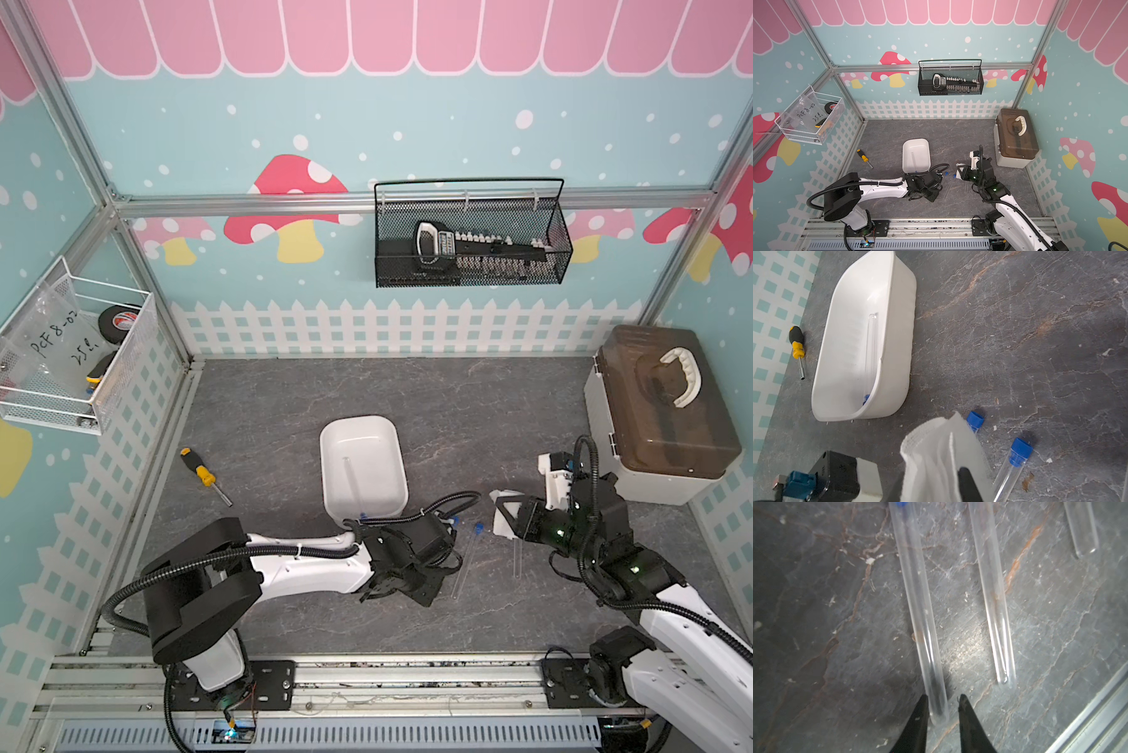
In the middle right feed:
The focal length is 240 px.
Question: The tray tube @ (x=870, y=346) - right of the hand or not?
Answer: no

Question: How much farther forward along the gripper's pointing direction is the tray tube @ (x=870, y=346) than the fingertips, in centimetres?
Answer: 31.7cm along the approach axis.

